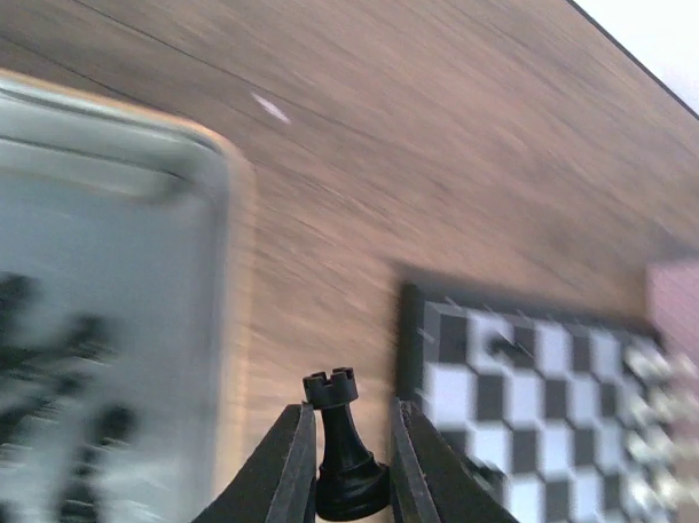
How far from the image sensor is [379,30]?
28.0 cm

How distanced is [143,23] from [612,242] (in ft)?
1.272

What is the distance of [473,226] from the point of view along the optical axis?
0.301m

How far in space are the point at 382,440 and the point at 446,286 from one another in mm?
92

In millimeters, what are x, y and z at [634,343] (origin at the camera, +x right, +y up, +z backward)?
(231, -67, -359)

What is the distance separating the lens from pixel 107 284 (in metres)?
0.178

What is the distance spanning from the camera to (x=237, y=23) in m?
0.228

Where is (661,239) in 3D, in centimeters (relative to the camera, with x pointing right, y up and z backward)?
(31.2, 2.2, -44.4)

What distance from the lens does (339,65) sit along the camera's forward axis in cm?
26.0

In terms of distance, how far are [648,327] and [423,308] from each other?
25.6cm

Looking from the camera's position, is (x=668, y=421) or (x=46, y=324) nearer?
(x=46, y=324)

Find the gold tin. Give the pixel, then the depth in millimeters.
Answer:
(225,205), 211 millimeters

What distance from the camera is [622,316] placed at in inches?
15.16

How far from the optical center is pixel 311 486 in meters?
0.082

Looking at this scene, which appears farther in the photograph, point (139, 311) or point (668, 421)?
point (668, 421)

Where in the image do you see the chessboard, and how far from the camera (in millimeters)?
(453,395), 249 millimeters

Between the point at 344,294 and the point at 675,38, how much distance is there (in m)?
0.497

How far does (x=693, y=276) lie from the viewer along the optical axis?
390mm

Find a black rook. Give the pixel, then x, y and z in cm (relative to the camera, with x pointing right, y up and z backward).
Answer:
[343,442], at (-0.1, -3.6, -8.8)

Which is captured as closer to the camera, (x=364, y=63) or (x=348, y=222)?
(x=348, y=222)
